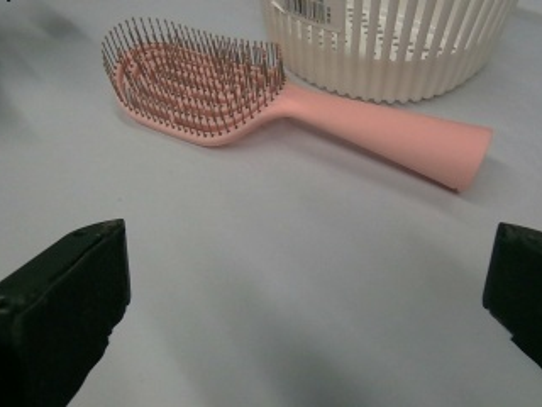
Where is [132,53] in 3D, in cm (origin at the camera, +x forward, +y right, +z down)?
(24.2, -9.1, -9.9)

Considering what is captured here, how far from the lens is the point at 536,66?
221mm

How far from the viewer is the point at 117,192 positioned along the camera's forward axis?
20.1cm

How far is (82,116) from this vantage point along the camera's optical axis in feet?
0.800

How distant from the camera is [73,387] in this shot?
6.7 cm

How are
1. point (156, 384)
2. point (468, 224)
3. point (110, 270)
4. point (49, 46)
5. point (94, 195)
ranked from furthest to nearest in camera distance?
1. point (49, 46)
2. point (94, 195)
3. point (468, 224)
4. point (156, 384)
5. point (110, 270)

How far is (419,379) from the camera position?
132mm

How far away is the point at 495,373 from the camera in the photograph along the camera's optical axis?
0.130 meters

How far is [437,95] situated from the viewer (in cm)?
21.5

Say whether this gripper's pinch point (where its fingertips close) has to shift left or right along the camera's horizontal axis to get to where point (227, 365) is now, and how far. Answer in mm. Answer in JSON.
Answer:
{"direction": "left", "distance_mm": 25}

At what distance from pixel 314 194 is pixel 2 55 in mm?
299

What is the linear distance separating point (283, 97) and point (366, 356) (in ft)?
0.432

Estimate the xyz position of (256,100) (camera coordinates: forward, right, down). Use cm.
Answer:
(20.5, -0.8, -5.7)

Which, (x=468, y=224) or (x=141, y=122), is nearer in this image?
(x=468, y=224)

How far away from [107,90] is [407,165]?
0.677 feet

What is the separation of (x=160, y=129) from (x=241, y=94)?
5.4cm

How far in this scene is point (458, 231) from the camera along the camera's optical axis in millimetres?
165

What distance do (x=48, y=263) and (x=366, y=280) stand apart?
12.2 cm

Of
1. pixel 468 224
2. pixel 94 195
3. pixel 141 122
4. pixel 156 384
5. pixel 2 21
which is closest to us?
pixel 156 384

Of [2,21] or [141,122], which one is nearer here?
[141,122]

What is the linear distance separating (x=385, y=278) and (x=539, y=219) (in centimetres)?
7.6

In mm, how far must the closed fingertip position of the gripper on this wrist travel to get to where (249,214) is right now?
72

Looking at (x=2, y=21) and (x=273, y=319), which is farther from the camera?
(x=2, y=21)

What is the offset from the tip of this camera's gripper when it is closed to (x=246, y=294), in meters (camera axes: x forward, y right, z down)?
(0.046, -0.019, 0.033)

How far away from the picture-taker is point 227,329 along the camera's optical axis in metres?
0.151

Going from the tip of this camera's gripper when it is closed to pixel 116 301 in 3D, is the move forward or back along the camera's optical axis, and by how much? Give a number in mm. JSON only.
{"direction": "back", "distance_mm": 31}

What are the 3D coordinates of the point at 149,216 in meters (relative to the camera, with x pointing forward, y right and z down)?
(0.189, -0.062, 0.007)
